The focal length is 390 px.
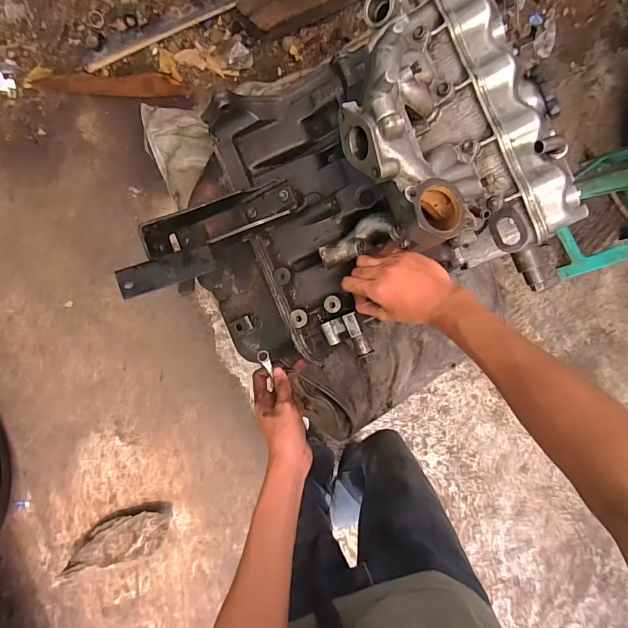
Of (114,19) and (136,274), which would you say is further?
(114,19)

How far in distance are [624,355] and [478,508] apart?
756 millimetres

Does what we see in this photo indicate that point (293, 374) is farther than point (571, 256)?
No

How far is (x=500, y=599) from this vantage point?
1295 millimetres

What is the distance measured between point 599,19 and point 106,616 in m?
2.45

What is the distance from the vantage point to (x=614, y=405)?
28.5 cm

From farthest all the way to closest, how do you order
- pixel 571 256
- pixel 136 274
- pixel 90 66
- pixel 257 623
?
pixel 571 256 > pixel 90 66 > pixel 136 274 > pixel 257 623

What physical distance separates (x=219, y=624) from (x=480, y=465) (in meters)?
1.16

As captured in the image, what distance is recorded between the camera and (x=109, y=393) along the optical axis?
1.15m

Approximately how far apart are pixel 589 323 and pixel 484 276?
3.057ft

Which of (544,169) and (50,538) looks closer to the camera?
(544,169)

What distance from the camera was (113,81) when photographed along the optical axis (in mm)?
1112

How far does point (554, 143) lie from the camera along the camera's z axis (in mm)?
394

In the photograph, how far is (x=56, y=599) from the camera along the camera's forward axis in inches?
43.30

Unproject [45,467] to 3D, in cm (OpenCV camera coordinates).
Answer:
(-74.3, 42.4, 110.6)

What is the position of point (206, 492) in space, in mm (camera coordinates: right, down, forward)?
(-316, 524, 1172)

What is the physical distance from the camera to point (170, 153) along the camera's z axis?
675 mm

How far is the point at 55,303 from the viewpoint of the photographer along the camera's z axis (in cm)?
112.8

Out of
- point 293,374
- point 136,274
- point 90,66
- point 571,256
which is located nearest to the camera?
point 136,274

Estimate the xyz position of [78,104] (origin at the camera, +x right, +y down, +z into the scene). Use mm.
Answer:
(-683, -611, 1115)

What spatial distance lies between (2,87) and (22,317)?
66.2 cm

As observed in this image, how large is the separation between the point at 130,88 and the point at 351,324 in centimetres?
110.1

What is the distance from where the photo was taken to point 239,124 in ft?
1.64
